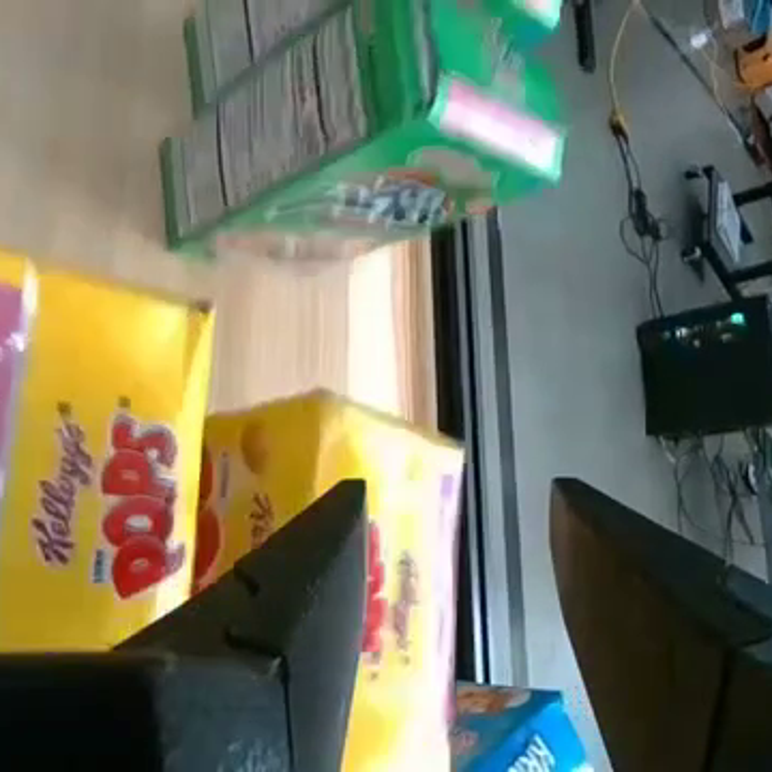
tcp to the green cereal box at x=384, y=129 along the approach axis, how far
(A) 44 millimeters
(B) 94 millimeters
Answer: B
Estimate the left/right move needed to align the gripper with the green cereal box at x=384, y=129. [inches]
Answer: 0.6 inches to the left
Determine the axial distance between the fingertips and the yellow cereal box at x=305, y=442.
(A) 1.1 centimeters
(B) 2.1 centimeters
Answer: B
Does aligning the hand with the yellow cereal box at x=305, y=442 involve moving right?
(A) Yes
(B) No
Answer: B
